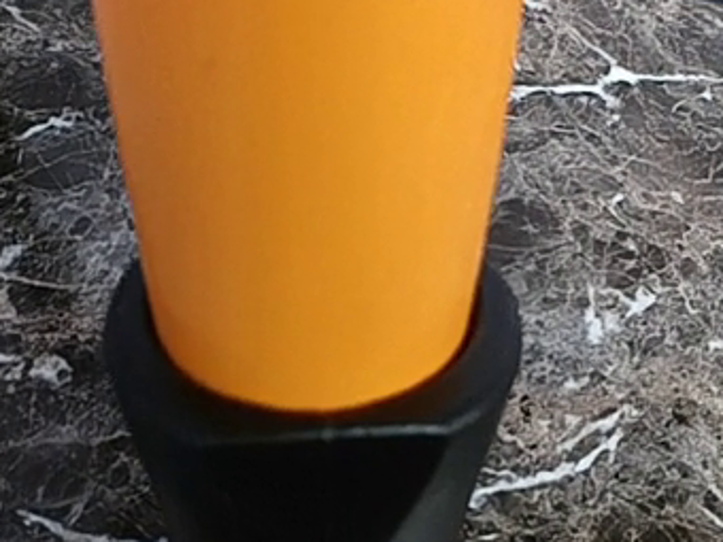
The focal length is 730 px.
how far away is the spot at (86, 475) from the camera in this shot
A: 37.4 centimetres
B: 23.5 centimetres
=> B: 23.5 centimetres
Is the spot at (707, 253) nearer than 20 centimetres to the camera or not?
A: No
B: Yes
=> A: No
Find the real distance, not the image one, between the spot at (707, 253) and the spot at (86, 475).
A: 18.3 centimetres
B: 29.2 centimetres
C: 46.6 centimetres
=> B: 29.2 centimetres
For this image, is the spot at (539, 32) less than 20 centimetres away from the camera?
A: Yes
B: No
=> B: No
What's the depth to the spot at (390, 441)?
A: 6.4 centimetres
B: 11.6 centimetres
=> A: 6.4 centimetres
Tell me how far it is between the spot at (390, 441) and the spot at (539, 32).
A: 163.5 centimetres
B: 340.7 centimetres
C: 37.7 centimetres
D: 78.5 centimetres
=> C: 37.7 centimetres
In this image, which is closer: the spot at (37, 447) or the spot at (458, 294)?
A: the spot at (37, 447)
B: the spot at (458, 294)
=> B: the spot at (458, 294)
The spot at (241, 502): less than 16 centimetres from camera?
A: No
B: Yes
=> B: Yes
